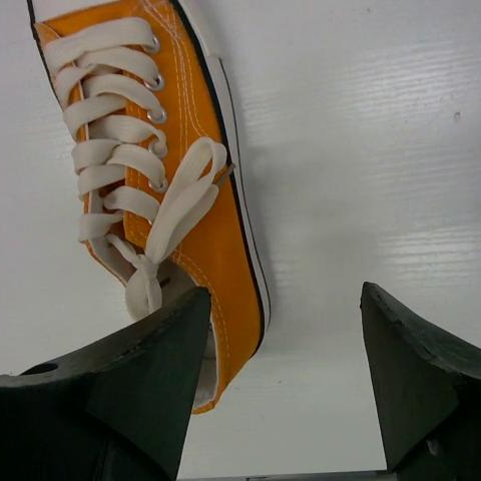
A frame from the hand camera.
Would you say the shoe located at column 134, row 69 is left or right of the gripper?
1. right
2. left
2
how far is the shoe located at column 134, row 69 in front of gripper along the direction its pointing
1. 0.064 meters
2. 0.093 meters
3. 0.044 meters
2
